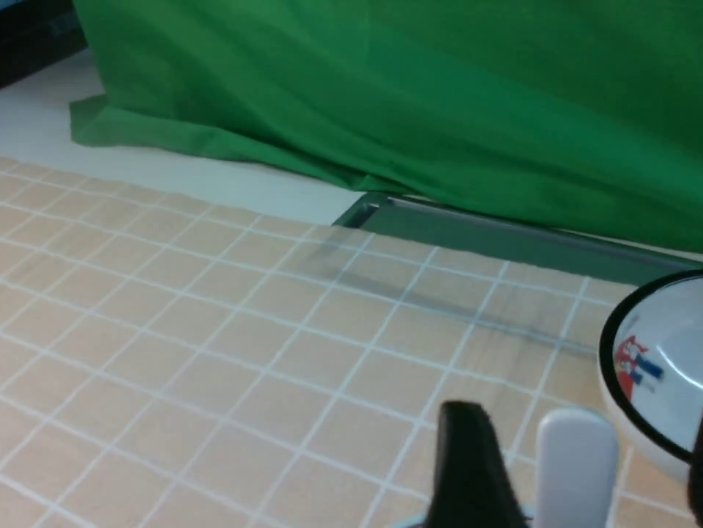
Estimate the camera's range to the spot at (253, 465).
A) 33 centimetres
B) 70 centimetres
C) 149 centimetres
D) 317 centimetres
A)
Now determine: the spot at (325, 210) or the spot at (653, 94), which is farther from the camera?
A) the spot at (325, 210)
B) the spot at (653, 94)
A)
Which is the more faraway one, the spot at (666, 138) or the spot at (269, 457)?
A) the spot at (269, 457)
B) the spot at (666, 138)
B)
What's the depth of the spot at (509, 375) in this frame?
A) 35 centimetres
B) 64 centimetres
A)
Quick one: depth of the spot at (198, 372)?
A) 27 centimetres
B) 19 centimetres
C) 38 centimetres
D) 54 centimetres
C)
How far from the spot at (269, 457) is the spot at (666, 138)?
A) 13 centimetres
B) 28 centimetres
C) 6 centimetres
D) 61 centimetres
B)
